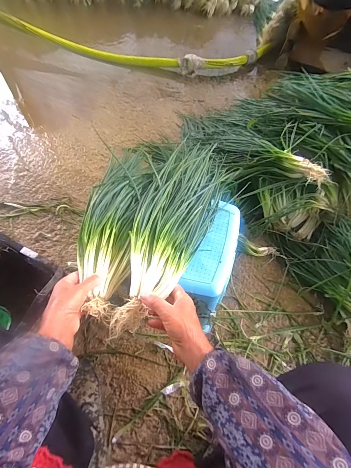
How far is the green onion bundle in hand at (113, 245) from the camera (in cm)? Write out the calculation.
Edges: (126, 152), (90, 315)
Real size ≈ 31.9 cm
Size in pixels = √((126 - 90)² + (315 - 152)²) = 167 px
Focal length ≈ 270 px
Depth = focal length × real size / size in pixels = 270 × 31.9 / 167 = 51.6 cm
